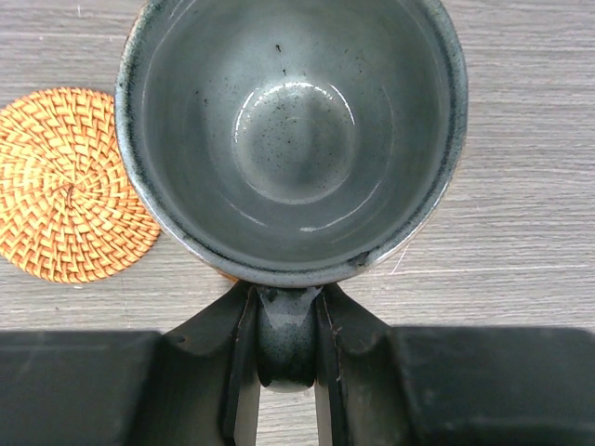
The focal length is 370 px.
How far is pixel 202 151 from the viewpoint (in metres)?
0.109

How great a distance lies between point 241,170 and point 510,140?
0.171 meters

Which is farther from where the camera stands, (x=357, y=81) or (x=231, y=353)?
(x=357, y=81)

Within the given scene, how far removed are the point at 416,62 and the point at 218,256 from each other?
0.223 ft

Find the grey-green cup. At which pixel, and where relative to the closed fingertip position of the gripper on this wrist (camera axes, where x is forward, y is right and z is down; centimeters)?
(293, 122), offset (-3.0, 0.2, -5.2)

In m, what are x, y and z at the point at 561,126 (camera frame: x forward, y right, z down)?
(0.211, 0.158, -0.059)

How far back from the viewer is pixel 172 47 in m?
0.088

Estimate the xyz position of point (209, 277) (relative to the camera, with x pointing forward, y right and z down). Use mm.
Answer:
(199, -45, 27)

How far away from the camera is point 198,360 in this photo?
4.4 centimetres

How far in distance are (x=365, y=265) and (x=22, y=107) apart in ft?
0.628

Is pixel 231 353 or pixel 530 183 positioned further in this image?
pixel 530 183

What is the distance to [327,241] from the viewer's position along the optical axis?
4.05 inches

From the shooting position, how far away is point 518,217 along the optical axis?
0.697 feet

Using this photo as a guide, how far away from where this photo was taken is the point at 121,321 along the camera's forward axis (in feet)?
0.642

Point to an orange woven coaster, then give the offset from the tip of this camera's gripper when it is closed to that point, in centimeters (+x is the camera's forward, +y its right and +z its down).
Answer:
[70,186], offset (3.3, -11.0, -3.8)

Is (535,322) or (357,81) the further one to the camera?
(535,322)

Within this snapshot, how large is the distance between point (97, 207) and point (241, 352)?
0.485 feet

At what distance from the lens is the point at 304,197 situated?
0.400 ft

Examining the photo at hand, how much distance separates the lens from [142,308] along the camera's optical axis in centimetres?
19.6
